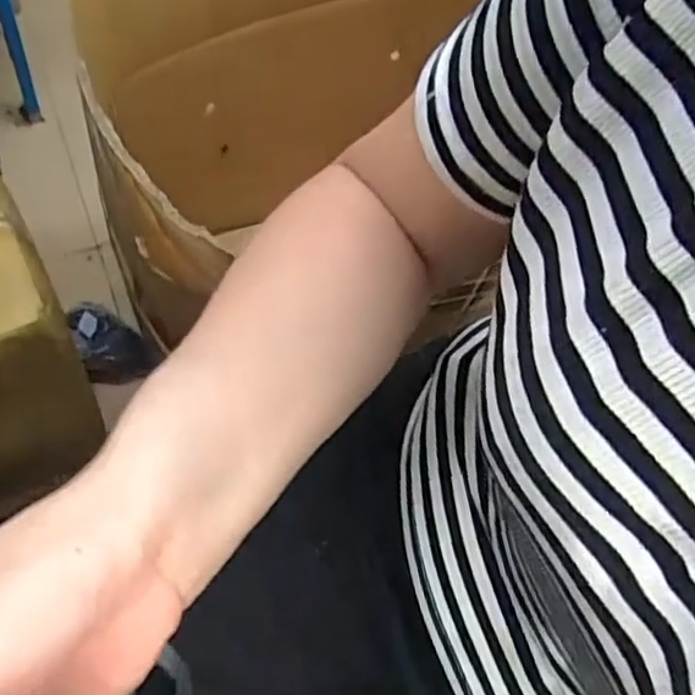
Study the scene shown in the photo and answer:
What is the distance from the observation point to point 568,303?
0.749 feet

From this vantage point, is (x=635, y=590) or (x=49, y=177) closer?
(x=635, y=590)

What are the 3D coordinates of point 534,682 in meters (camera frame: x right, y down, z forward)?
(0.085, 0.157, 0.366)

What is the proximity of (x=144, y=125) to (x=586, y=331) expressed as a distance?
947 millimetres

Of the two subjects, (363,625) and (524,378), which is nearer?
(524,378)

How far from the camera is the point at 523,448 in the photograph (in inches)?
9.46

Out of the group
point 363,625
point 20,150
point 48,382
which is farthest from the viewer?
point 20,150

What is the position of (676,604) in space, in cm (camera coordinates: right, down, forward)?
(8.6, 6.8, 21.3)

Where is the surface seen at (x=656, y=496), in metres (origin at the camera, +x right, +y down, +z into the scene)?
(0.081, 0.040, 0.215)

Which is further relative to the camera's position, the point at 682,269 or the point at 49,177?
the point at 49,177

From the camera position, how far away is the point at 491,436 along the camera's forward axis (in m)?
0.257

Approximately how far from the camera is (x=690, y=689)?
8.24 inches

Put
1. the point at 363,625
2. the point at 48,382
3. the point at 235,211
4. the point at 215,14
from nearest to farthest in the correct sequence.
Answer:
the point at 363,625, the point at 48,382, the point at 215,14, the point at 235,211

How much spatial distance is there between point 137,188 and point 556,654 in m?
0.405

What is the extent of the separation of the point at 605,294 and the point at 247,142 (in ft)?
3.355

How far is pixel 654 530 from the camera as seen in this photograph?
0.711 feet

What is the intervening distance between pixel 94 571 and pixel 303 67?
41.07 inches

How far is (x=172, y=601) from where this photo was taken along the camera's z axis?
216 mm

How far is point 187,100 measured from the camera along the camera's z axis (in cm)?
105.3

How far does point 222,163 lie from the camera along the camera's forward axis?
1166 millimetres

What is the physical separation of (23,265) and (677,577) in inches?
21.74

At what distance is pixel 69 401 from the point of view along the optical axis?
0.725 meters

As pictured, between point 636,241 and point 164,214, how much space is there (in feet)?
1.292
